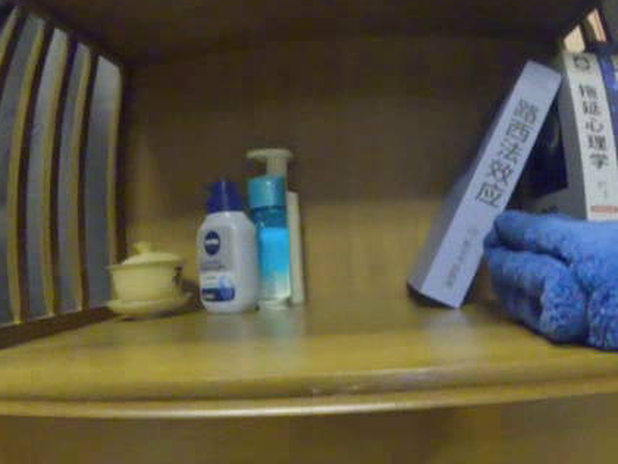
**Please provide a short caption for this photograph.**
Assorted toiletries, a lidded cup, books and a blue cloth rest on a wooden shelf.

**Compute the depth of the surface at (x=286, y=364) in camera coordinates. (Unit: inches)**
about 7.2 inches

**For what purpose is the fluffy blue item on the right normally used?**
Drying or wiping things.

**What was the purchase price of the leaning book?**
The photo does not show that.

**When you look at this picture and think about how far things are from the camera, which would you say is nearer, the lidded cup near (x=148, y=276) or the surface at (x=131, y=201)?**
the lidded cup near (x=148, y=276)

